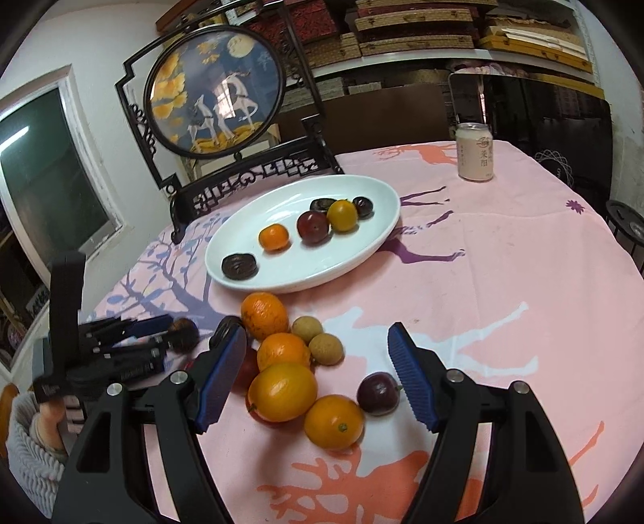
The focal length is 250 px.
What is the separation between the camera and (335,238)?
0.970ft

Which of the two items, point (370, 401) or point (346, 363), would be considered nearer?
point (370, 401)

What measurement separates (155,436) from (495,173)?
22.96 inches

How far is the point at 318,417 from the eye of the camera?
0.117m

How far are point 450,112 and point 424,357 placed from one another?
1141 millimetres

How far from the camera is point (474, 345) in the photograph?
14.7 centimetres

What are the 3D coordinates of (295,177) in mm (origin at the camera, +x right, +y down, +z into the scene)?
(-51, -189, 526)

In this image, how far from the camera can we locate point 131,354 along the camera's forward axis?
0.138 metres

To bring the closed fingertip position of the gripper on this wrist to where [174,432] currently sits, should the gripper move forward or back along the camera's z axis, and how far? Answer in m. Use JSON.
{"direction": "back", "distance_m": 0.080}

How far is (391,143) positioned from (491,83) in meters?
2.298

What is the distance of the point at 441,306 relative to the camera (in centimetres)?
18.4

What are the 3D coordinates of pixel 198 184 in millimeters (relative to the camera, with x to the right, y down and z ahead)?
(-268, -175, 490)

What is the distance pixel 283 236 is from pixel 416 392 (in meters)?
0.242

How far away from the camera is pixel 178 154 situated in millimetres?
432

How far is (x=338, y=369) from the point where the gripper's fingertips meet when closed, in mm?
62

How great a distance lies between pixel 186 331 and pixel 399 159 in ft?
1.616

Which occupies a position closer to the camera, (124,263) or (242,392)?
(242,392)

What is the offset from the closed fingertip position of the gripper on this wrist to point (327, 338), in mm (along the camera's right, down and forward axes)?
(5, 19, 46)

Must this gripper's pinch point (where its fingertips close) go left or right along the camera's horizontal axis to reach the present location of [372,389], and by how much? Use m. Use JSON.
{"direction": "right", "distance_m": 0.030}

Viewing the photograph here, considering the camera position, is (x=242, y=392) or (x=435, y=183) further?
(x=435, y=183)

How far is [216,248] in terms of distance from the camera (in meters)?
0.321

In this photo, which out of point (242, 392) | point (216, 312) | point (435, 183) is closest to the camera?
point (242, 392)

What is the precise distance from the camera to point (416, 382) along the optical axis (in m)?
0.081

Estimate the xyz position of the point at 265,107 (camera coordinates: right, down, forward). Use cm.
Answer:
(-10.8, -31.7, 42.5)

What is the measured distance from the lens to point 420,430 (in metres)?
0.117

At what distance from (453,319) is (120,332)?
1.026ft

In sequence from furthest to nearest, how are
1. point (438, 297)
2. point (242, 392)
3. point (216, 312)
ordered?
point (216, 312), point (438, 297), point (242, 392)
